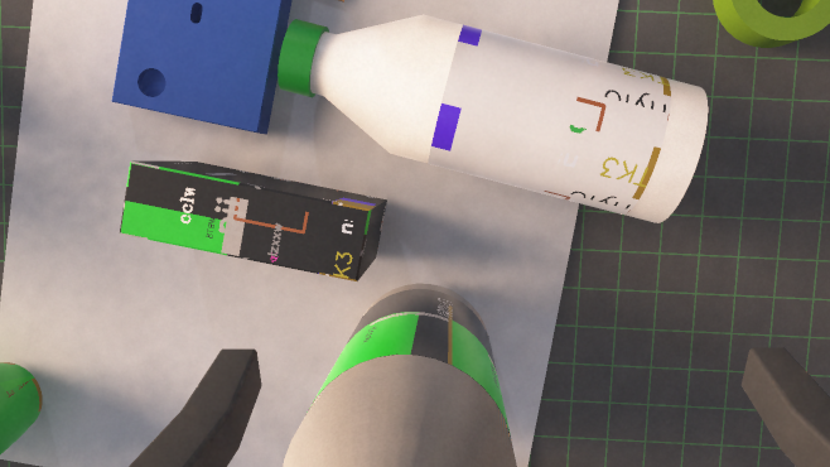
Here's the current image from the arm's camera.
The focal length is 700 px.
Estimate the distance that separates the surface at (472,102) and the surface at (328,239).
75 mm

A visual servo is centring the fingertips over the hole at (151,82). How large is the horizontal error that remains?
162 mm

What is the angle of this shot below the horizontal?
83 degrees

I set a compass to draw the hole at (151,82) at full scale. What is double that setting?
13 mm

